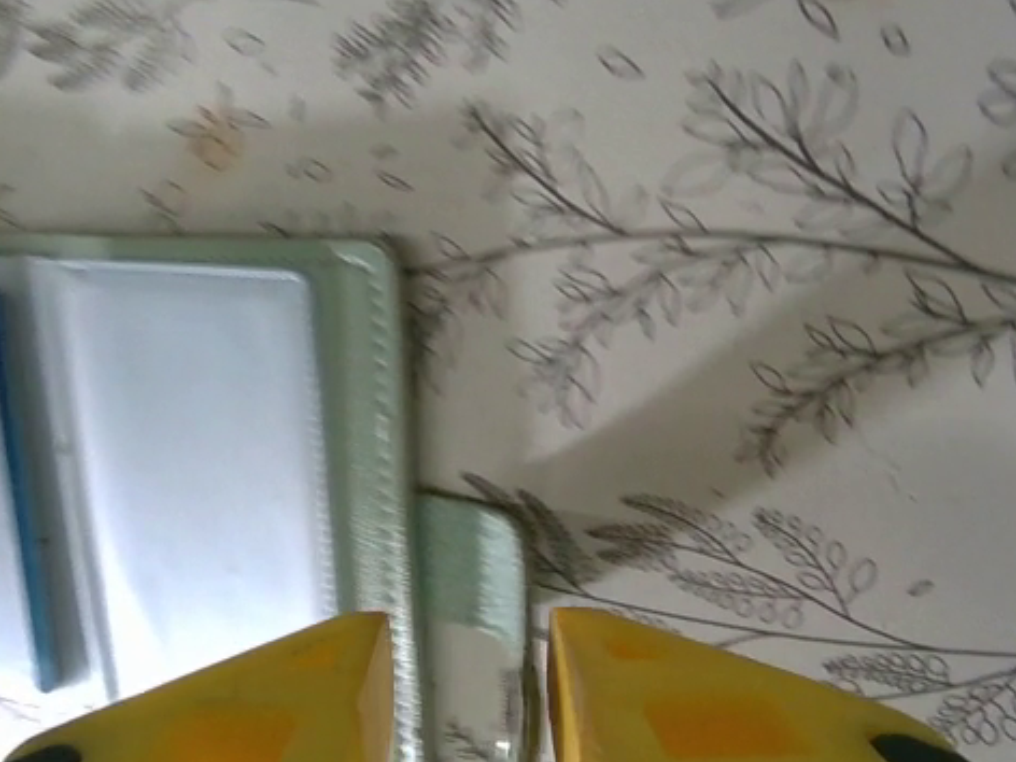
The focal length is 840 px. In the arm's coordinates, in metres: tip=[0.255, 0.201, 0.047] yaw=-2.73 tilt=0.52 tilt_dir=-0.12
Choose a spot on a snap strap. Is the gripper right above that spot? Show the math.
Snap strap: pixel (470, 580)
Where the gripper would land: (577, 526)
Offset right in the picture ≈ -0.018 m
Offset up in the picture ≈ -0.012 m
Picture right, in the arm's axes = (cos(yaw), sin(yaw)) = (cos(-2.73), sin(-2.73)) = (-0.916, -0.400)
Picture up, in the arm's axes = (-sin(yaw), cos(yaw)) = (0.400, -0.916)
Move = offset right × picture right + offset up × picture up = -0.018 × (-0.916, -0.400) + (-0.012) × (0.400, -0.916) = (0.012, 0.018) m
New position = tip + move = (0.255, 0.201) + (0.012, 0.018) = (0.267, 0.219) m
Distance to move = √(0.012² + 0.018²) = 0.022 m
Lined up (within 0.02 m)? 0.022 ≥ 0.02, so no
